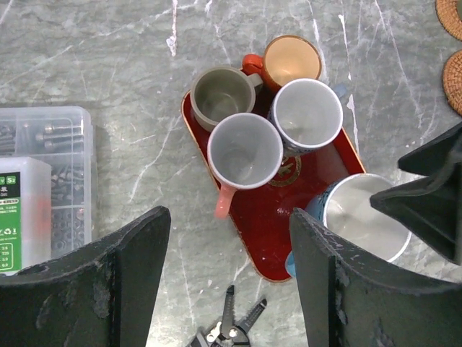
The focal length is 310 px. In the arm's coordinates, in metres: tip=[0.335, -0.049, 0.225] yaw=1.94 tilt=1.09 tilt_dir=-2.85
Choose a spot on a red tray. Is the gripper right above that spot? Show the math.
Red tray: at (261, 205)
Going straight down, the gripper lands at: (209, 226)
Error right in the image ≈ 0.060 m
Error up in the image ≈ 0.024 m
Image right, in the arm's axes = (cos(yaw), sin(yaw)) = (cos(1.94), sin(1.94)) = (-0.361, 0.933)
Image up, in the arm's axes = (-sin(yaw), cos(yaw)) = (-0.933, -0.361)
Move = error right × image right + error up × image up = 0.060 × (-0.361, 0.933) + 0.024 × (-0.933, -0.361) = (-0.044, 0.047) m
Goal = tip + move = (0.335, -0.049) + (-0.044, 0.047) = (0.291, -0.002) m
Distance to move = √((-0.044)² + 0.047²) = 0.064 m
Lined up (within 0.02 m)? 0.064 ≥ 0.02, so no
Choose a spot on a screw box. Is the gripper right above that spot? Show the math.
Screw box: at (45, 134)
Going straight down, the gripper lands at: (209, 226)
Error right in the image ≈ -0.167 m
Error up in the image ≈ 0.085 m
Image right, in the arm's axes = (cos(yaw), sin(yaw)) = (cos(1.94), sin(1.94)) = (-0.361, 0.933)
Image up, in the arm's axes = (-sin(yaw), cos(yaw)) = (-0.933, -0.361)
Move = error right × image right + error up × image up = -0.167 × (-0.361, 0.933) + 0.085 × (-0.933, -0.361) = (-0.019, -0.186) m
Goal = tip + move = (0.335, -0.049) + (-0.019, -0.186) = (0.316, -0.235) m
Distance to move = √((-0.019)² + (-0.186)²) = 0.187 m
Lined up (within 0.02 m)? 0.187 ≥ 0.02, so no
